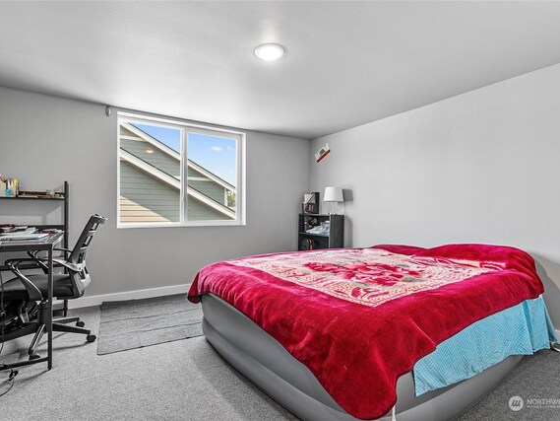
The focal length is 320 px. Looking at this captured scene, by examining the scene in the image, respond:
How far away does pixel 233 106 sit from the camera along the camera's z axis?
12.4ft

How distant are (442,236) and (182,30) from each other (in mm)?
3284

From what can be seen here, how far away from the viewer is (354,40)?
238 cm

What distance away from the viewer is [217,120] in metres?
4.36

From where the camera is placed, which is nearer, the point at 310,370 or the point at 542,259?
the point at 310,370

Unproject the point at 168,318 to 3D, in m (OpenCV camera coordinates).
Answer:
(-1.16, 1.12, 3.22)

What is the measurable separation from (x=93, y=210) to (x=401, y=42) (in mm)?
3577

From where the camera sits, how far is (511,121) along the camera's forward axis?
10.1 feet

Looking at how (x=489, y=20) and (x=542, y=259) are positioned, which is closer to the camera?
(x=489, y=20)

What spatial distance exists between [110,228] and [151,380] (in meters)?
2.25

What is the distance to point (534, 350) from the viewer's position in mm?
2380

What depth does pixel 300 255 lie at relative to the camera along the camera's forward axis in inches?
123

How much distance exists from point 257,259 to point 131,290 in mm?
2023

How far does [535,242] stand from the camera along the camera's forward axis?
9.57 ft

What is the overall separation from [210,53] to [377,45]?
1314mm

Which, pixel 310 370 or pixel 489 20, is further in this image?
pixel 489 20

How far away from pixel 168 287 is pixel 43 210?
5.61ft

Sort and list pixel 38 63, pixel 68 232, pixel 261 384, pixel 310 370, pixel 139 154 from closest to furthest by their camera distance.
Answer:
pixel 310 370, pixel 261 384, pixel 38 63, pixel 68 232, pixel 139 154

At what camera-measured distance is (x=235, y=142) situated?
492 centimetres

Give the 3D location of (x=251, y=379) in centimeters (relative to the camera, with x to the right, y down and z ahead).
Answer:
(-19, 109, 203)

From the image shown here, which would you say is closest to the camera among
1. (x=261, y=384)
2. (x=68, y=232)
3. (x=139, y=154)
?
(x=261, y=384)

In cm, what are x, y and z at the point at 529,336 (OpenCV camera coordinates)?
(178, 90, 233)

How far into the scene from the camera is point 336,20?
6.94ft
